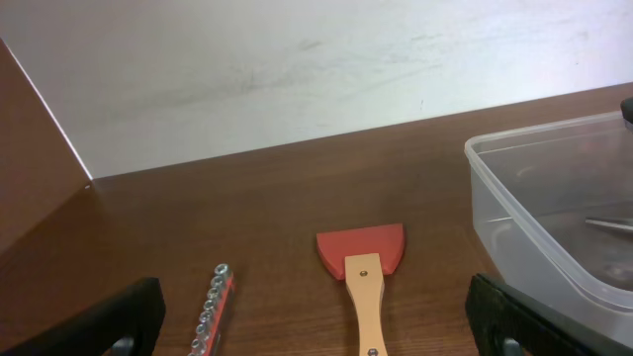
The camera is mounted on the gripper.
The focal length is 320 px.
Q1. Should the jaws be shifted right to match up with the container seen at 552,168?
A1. yes

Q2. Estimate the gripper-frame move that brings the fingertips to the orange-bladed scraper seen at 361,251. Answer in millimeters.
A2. right: 45 mm, then down: 140 mm, then forward: 193 mm

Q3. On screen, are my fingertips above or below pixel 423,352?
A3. above

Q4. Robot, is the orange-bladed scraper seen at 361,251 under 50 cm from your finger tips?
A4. yes

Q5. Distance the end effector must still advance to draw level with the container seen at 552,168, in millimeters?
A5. roughly 207 mm

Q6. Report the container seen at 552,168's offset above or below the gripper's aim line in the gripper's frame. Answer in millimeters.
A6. down: 53 mm

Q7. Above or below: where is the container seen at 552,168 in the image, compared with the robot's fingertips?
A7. above

